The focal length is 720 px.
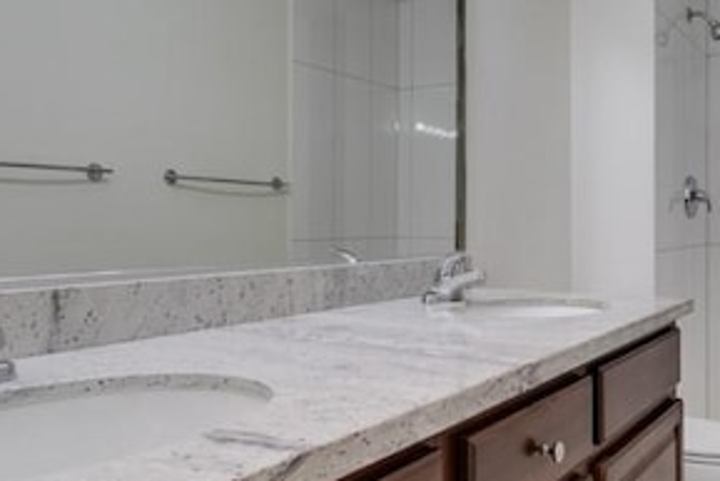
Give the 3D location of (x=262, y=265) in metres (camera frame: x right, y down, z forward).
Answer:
(-0.17, 0.04, 1.37)

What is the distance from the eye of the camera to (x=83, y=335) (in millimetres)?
1068

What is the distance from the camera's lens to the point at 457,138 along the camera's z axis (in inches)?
74.0

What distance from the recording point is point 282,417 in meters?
0.67

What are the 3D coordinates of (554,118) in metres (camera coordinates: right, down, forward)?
(0.65, -0.41, 2.32)

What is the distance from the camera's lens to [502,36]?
2.05 metres

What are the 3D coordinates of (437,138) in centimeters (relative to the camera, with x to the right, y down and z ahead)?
(21, -26, 184)

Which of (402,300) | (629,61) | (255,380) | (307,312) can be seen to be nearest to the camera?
(255,380)

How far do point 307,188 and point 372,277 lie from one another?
0.85 ft

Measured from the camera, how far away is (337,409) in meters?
0.69

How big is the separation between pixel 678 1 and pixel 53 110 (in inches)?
87.4

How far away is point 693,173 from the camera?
2680 millimetres

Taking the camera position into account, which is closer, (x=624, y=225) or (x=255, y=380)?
(x=255, y=380)

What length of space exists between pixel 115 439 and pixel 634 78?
1.97 metres

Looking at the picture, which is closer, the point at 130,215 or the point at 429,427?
the point at 429,427

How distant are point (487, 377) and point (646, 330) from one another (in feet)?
2.00

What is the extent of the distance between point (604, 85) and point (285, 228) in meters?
1.41

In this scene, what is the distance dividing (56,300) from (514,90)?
147 centimetres

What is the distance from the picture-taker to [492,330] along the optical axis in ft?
3.81

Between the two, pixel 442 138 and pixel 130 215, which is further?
pixel 442 138

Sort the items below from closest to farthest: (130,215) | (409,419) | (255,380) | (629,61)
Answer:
(409,419) → (255,380) → (130,215) → (629,61)

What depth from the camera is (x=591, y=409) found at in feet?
3.62

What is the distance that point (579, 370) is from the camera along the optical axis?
1.08 m
